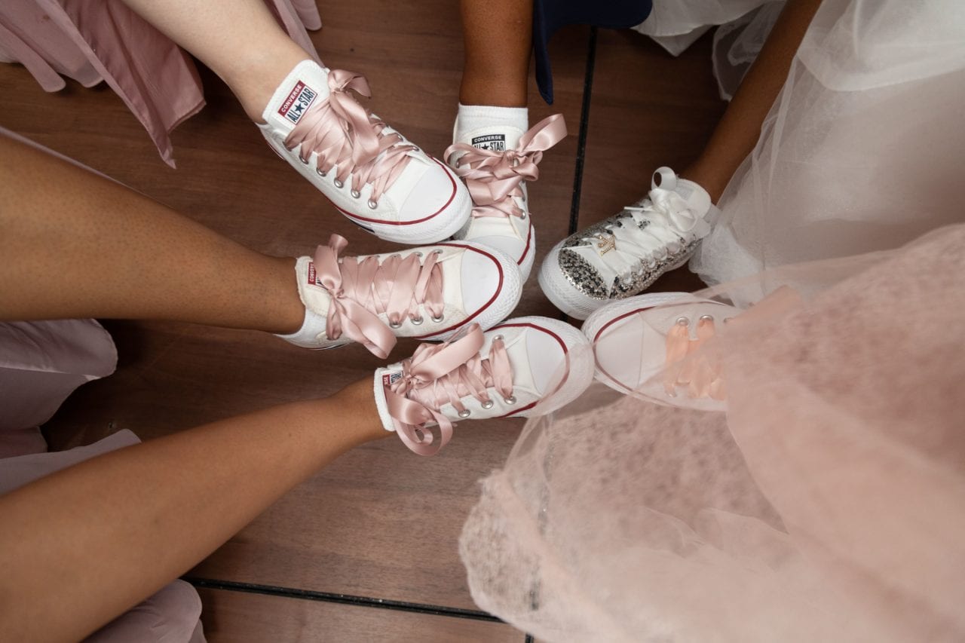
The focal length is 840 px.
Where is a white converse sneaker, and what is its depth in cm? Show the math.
Location: (402, 295)
Opposite edges: (303, 302), (521, 283)
Span in pixels = sqrt((521 - 303)**2 + (302 - 283)**2) = 219 px
Actual span ~ 20.0 cm
Depth = focal length * actual span / span in pixels = 840 * 20.0 / 219 = 76.7 cm
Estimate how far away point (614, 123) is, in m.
0.93
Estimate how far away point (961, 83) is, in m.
0.57
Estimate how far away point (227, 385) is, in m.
0.87
